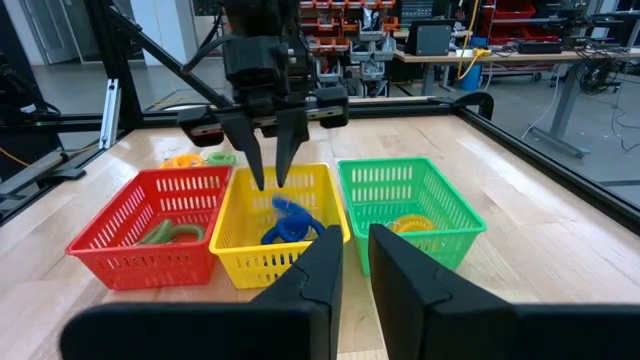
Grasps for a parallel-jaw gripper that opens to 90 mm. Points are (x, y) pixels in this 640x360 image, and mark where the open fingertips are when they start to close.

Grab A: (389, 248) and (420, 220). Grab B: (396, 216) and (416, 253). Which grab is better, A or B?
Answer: B

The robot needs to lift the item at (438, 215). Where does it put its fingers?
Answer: [[405, 212], [415, 256]]

